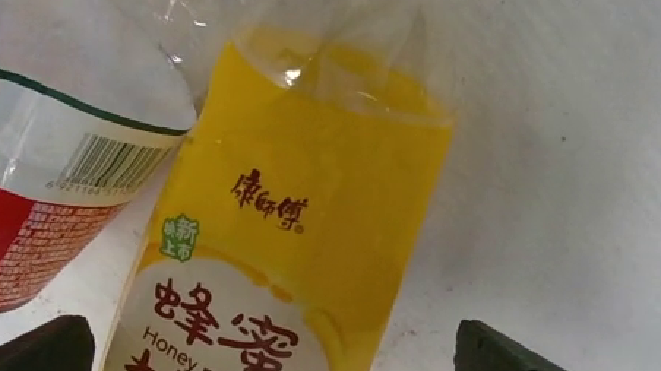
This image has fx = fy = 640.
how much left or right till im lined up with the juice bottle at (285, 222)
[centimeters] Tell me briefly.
Looks like 0.4 cm to the right.
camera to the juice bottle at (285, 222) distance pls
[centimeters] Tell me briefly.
Depth: 11.5 cm.
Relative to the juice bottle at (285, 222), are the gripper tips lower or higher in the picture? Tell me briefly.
The gripper tips are lower in the picture.
